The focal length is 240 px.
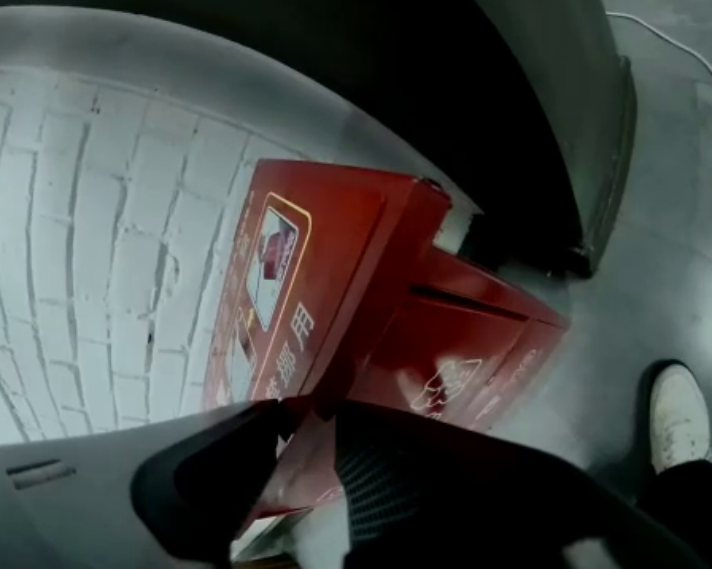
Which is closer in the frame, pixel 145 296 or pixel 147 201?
pixel 147 201

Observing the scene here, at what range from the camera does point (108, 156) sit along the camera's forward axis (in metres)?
0.16

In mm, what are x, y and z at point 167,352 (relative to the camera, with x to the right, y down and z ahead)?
(-294, 108, 299)

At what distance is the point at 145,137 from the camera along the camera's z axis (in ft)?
0.59

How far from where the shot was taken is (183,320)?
0.966 ft

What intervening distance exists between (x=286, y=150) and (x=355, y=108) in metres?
0.10

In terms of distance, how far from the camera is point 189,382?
13.48 inches

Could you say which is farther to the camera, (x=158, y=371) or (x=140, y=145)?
(x=158, y=371)

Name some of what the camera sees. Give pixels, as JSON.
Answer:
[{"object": "red fire extinguisher box", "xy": [480, 347]}, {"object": "dark panel", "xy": [472, 61]}]

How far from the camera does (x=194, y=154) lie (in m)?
0.22

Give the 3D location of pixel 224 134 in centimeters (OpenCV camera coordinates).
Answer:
(-14.5, -17.6, 22.4)

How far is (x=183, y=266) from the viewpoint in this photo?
0.869ft

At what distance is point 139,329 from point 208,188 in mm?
233

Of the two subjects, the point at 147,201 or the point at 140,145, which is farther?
the point at 147,201

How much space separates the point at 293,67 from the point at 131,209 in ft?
0.80

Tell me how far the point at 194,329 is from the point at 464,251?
55.4 centimetres

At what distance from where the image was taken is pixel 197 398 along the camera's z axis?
36.5cm

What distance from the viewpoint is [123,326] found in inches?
9.66
